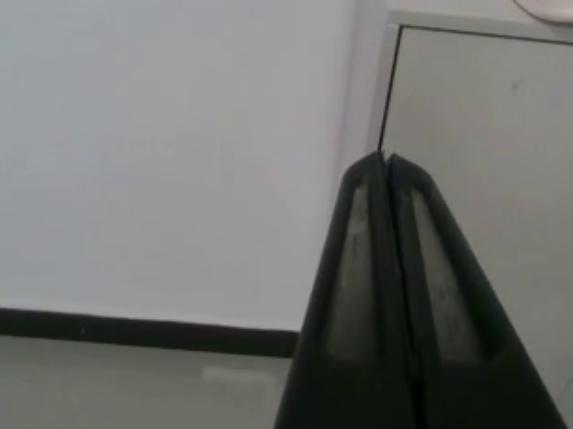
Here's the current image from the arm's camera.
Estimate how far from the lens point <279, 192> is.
The camera is 76.7 cm from point <279, 192>.
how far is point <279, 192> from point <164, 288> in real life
approx 25.1 cm
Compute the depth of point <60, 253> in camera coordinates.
Point <60, 253> sits about 86.2 cm away.
